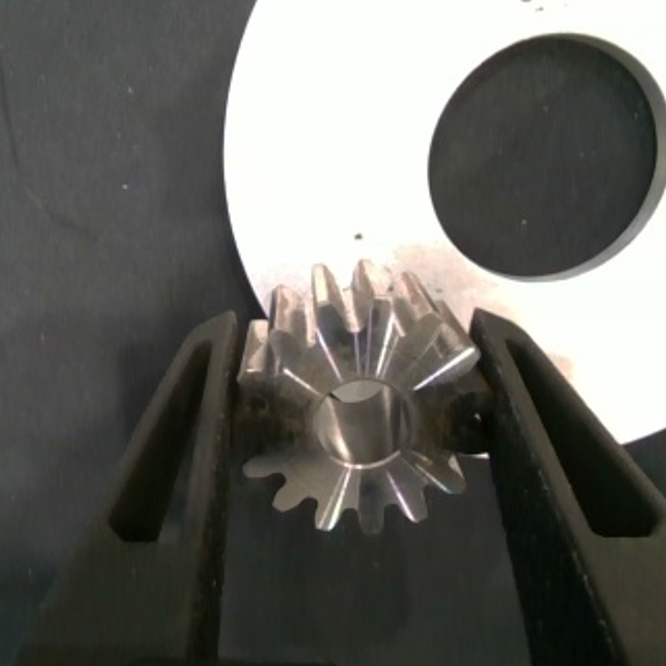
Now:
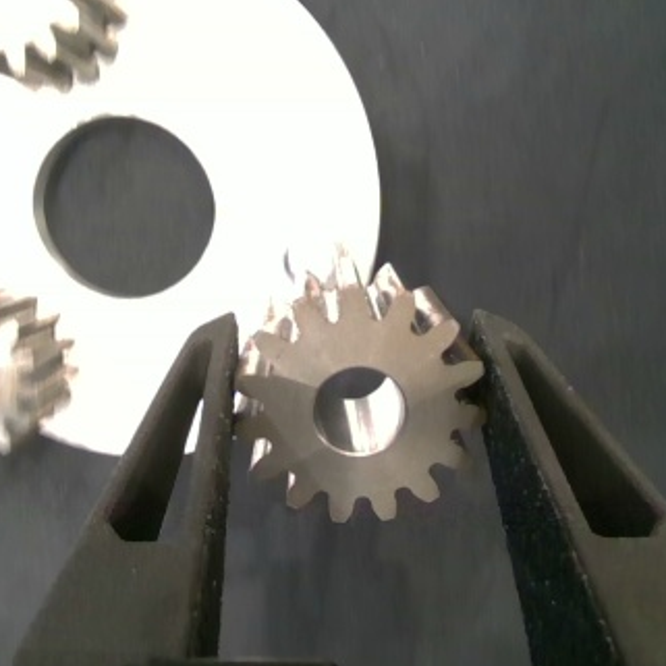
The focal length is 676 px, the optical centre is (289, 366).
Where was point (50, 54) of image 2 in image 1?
out of view
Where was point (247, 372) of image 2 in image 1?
on the gripper
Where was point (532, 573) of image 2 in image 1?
on the gripper
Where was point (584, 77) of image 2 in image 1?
out of view
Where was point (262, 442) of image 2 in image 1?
on the gripper
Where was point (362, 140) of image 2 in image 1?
out of view
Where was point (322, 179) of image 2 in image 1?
out of view
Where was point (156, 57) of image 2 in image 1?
out of view
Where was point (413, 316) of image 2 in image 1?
moved
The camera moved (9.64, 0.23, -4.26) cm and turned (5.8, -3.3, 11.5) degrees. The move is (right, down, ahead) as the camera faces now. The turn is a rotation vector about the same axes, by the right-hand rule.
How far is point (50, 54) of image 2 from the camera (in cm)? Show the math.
In image 1: out of view, so can't triangulate
Estimated depth ≈ 15.0 cm
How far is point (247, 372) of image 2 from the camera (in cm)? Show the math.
In image 1: it moves with the camera, so can't triangulate
Estimated depth ≈ 10.8 cm
